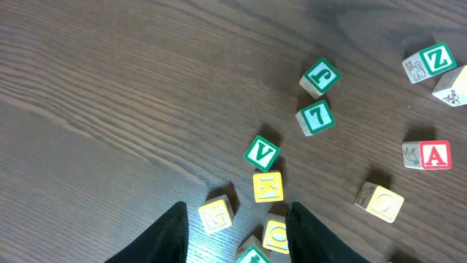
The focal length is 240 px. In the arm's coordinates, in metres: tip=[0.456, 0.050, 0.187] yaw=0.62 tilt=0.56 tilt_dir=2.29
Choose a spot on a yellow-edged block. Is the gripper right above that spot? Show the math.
Yellow-edged block: pixel (266, 180)
Spot straight below the gripper: (244, 176)
Error right in the picture ≈ 0.025 m
Error up in the picture ≈ -0.001 m
Picture right, in the arm's axes = (cos(yaw), sin(yaw)) = (cos(0.62), sin(0.62)) = (0.814, 0.581)
Picture up, in the arm's axes = (-sin(yaw), cos(yaw)) = (-0.581, 0.814)
Move = error right * picture right + error up * picture up = 0.025 * (0.814, 0.581) + (-0.001) * (-0.581, 0.814) = (0.021, 0.014) m
Goal = tip + move = (0.456, 0.050) + (0.021, 0.014) = (0.477, 0.064) m
Length of the move = sqrt(0.021^2 + 0.014^2) = 0.025 m
Lined up (within 0.02 m)? 0.025 >= 0.02, so no
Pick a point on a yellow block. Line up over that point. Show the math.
Yellow block: pixel (378, 200)
Spot straight below the gripper: (244, 176)
Error right in the picture ≈ 0.141 m
Error up in the picture ≈ -0.021 m
Picture right, in the arm's axes = (cos(yaw), sin(yaw)) = (cos(0.62), sin(0.62)) = (0.814, 0.581)
Picture up, in the arm's axes = (-sin(yaw), cos(yaw)) = (-0.581, 0.814)
Move = error right * picture right + error up * picture up = 0.141 * (0.814, 0.581) + (-0.021) * (-0.581, 0.814) = (0.127, 0.065) m
Goal = tip + move = (0.456, 0.050) + (0.127, 0.065) = (0.583, 0.115) m
Length of the move = sqrt(0.127^2 + 0.065^2) = 0.143 m
Lined up before moving (within 0.02 m)? 0.143 >= 0.02, so no
